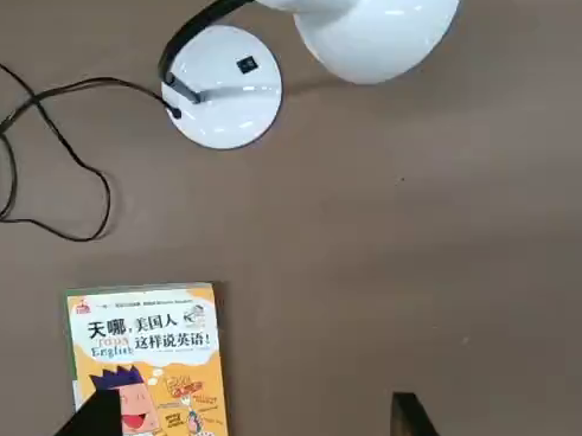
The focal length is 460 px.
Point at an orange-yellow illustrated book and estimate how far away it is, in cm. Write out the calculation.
Pixel: (142, 340)
Edge pixels: (72, 387), (220, 373)
Apparent size = √((220 − 72)² + (387 − 373)²) = 149 px
Actual size ≈ 17.9 cm
Depth = focal length × actual size ÷ apparent size = 460 × 17.9 ÷ 149 = 55.3 cm
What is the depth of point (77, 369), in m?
0.55
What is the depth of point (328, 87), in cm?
54.8
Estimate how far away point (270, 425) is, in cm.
59.2
